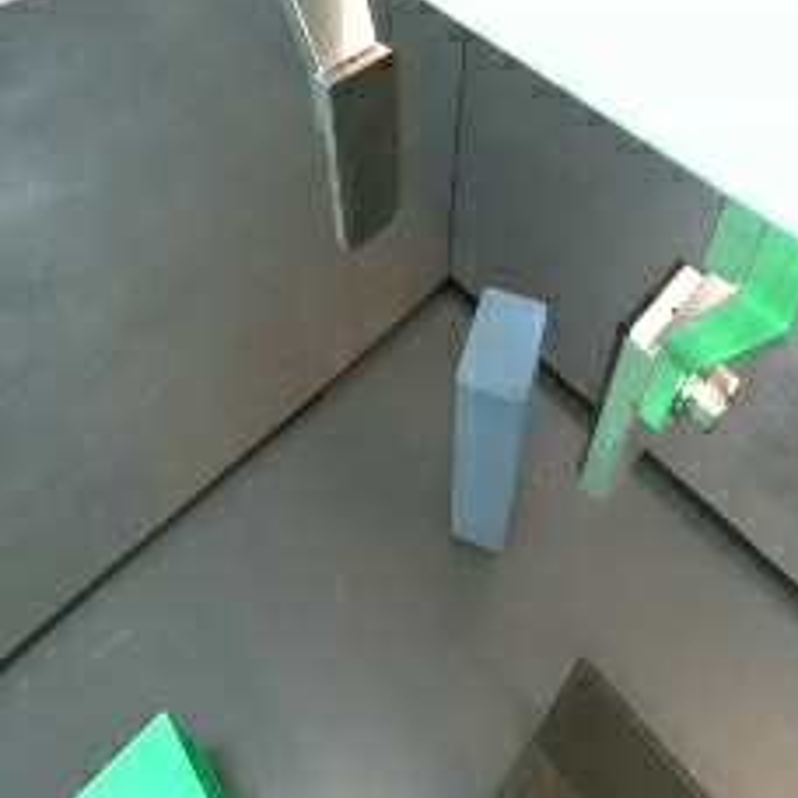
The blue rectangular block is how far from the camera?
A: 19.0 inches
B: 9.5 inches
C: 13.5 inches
B
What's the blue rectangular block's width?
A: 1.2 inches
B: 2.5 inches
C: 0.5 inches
A
